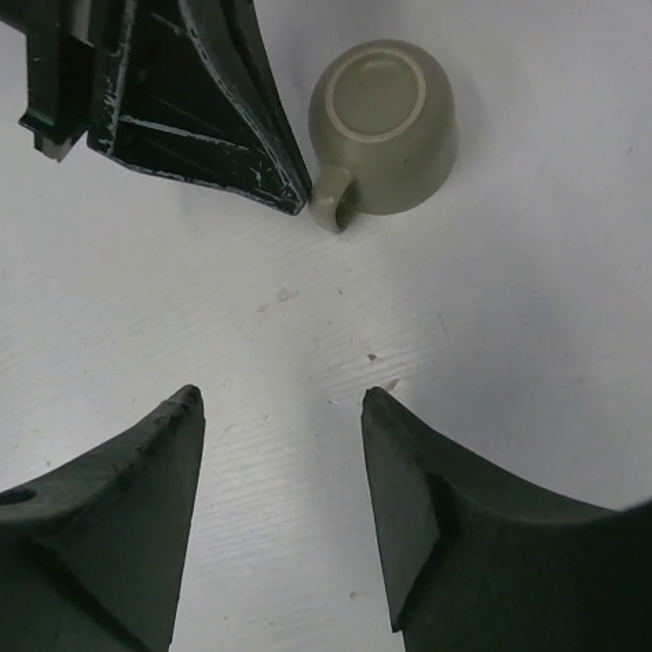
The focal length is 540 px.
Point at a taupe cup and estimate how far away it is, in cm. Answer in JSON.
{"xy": [383, 103], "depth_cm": 21.3}
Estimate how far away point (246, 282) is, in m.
0.277
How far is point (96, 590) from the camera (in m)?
0.067
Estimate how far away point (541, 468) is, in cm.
23.3
